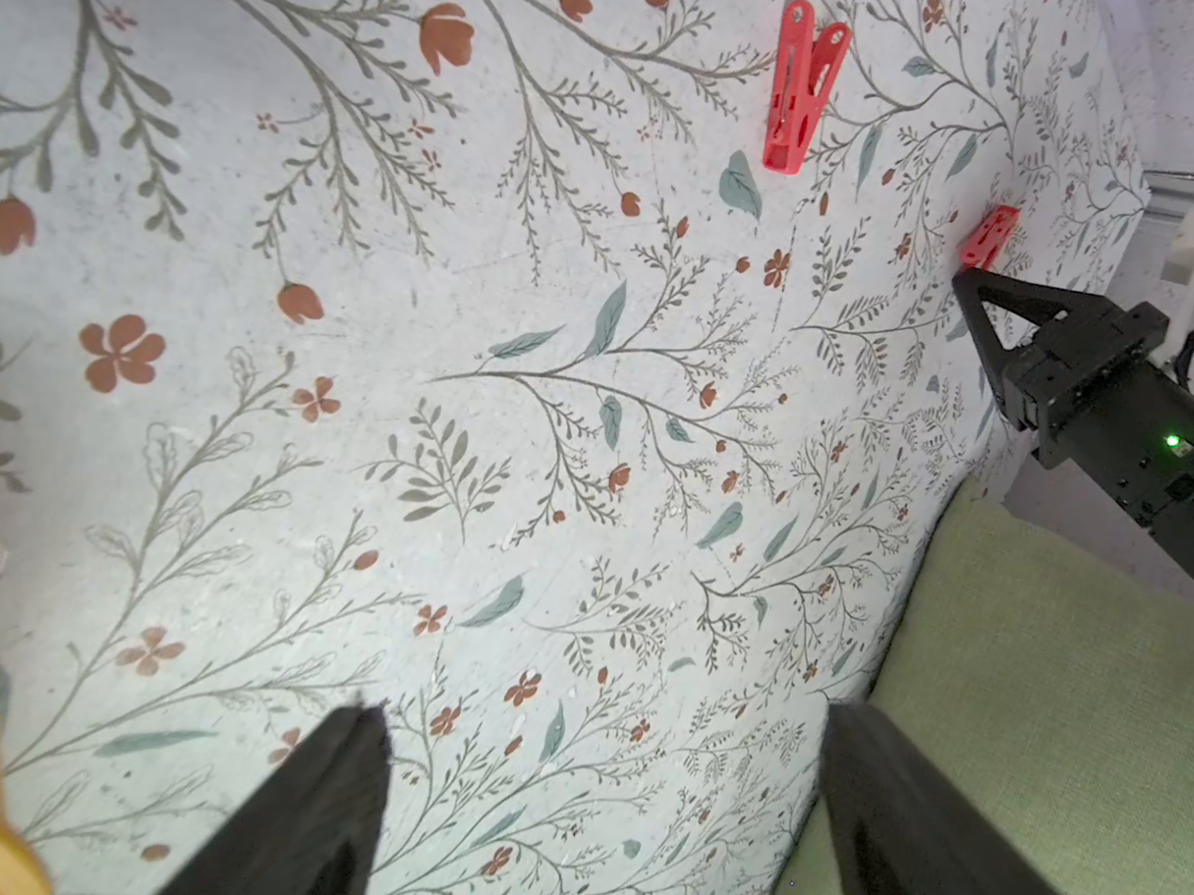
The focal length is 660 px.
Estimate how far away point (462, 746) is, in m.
0.27
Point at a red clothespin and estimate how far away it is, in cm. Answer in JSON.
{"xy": [985, 247], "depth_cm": 41.3}
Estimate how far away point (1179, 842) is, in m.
0.44
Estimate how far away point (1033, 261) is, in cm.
48.2
